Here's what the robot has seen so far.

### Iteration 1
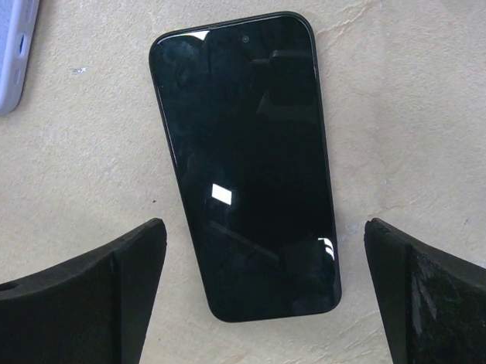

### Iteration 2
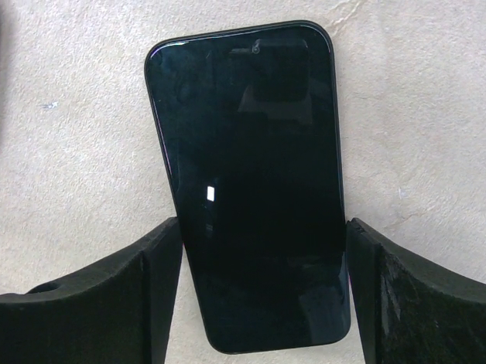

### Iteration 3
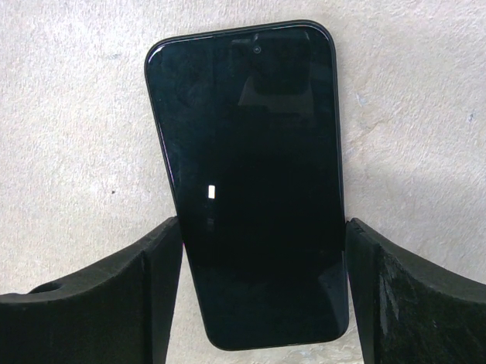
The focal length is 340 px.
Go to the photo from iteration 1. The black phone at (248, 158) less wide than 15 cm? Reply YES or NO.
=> YES.
